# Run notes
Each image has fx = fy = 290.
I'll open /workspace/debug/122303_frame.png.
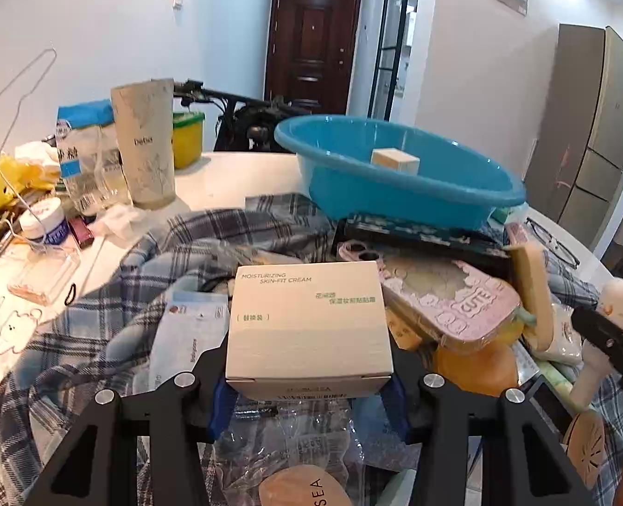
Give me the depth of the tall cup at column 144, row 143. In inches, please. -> It's 10.7 in away.
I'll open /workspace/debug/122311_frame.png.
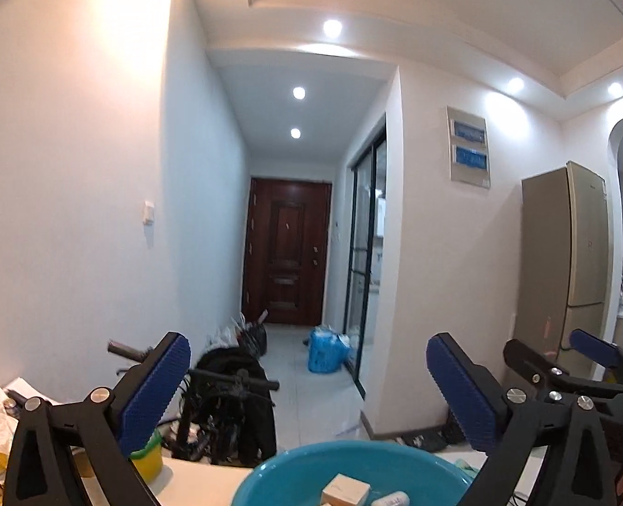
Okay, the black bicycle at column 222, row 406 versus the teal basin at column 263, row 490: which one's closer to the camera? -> The teal basin is the nearer one.
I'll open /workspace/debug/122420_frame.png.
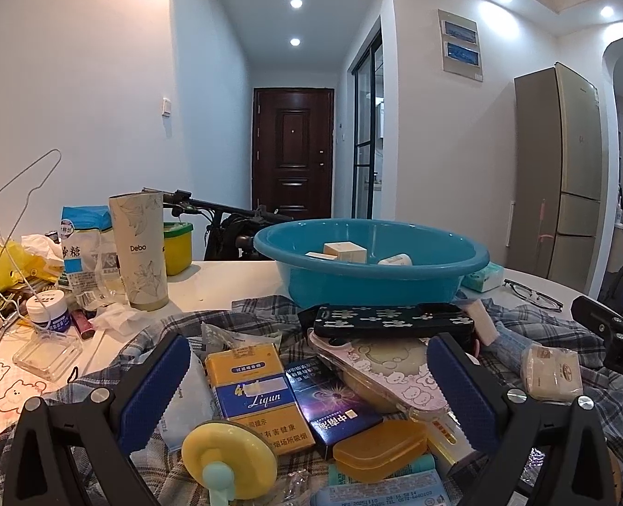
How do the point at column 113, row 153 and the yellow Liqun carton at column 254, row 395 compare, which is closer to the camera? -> It looks like the yellow Liqun carton at column 254, row 395 is nearer.
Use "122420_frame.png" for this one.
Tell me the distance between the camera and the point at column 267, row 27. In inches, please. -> 85.4 in or so.
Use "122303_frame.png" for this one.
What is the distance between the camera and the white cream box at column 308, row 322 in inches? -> About 3.4 in from the camera.
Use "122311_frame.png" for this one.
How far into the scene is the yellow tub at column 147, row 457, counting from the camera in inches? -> Somewhere near 12.2 in.
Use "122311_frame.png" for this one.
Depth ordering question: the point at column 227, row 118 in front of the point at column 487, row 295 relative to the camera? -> Nope
